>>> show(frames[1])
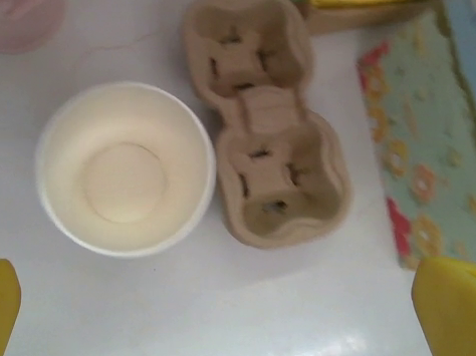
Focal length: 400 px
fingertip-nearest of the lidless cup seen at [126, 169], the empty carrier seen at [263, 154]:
the lidless cup
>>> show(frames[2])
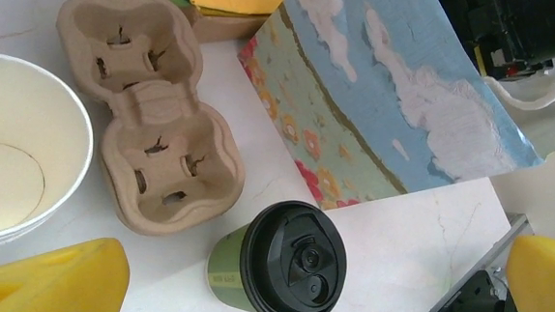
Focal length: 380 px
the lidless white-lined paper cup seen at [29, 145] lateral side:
left
